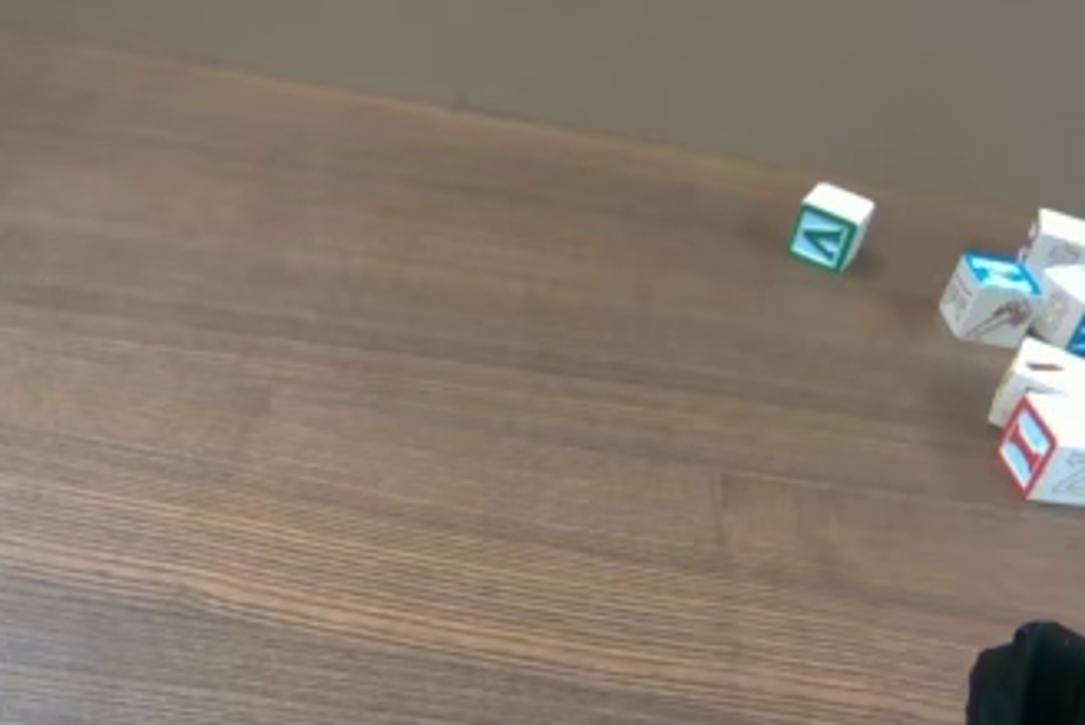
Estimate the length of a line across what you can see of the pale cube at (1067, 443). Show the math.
Real span ≈ 3.8 cm
Endpoints: (1061, 500), (1072, 398)
Span in the image = √((1072 − 1061)² + (500 − 398)²) = 103 px
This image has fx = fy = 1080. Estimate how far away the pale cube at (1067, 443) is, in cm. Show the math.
Depth = focal length × real span ÷ span in the image = 1080 × 3.8 ÷ 103 = 39.8 cm
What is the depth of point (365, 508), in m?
0.34
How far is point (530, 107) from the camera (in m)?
0.62
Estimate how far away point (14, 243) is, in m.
0.44
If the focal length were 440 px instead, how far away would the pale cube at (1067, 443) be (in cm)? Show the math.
Depth = focal length × real span ÷ span in the image = 440 × 3.8 ÷ 103 = 16.2 cm
